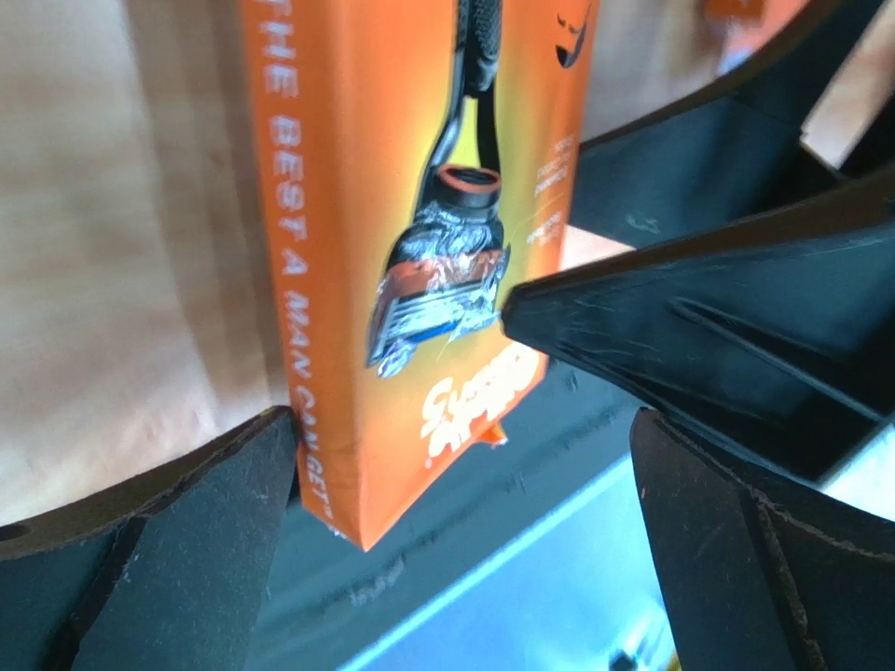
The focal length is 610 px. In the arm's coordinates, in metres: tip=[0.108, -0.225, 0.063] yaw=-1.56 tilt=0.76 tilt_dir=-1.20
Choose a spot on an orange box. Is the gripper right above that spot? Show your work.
Orange box: at (419, 91)
Where the gripper would land: (426, 388)
Error right in the image ≈ -0.001 m
Error up in the image ≈ 0.075 m
Image right, in the arm's axes = (cos(yaw), sin(yaw)) = (cos(-1.56), sin(-1.56)) = (0.011, -1.000)
Image up, in the arm's axes = (-sin(yaw), cos(yaw)) = (1.000, 0.011)
Move = error right · image right + error up · image up = -0.001 · (0.011, -1.000) + 0.075 · (1.000, 0.011) = (0.075, 0.002) m
New position = tip + move = (0.108, -0.225) + (0.075, 0.002) = (0.183, -0.223) m
Distance to move = √(0.075² + 0.002²) = 0.075 m
Lined up (within 0.02 m)? 0.075 ≥ 0.02, so no
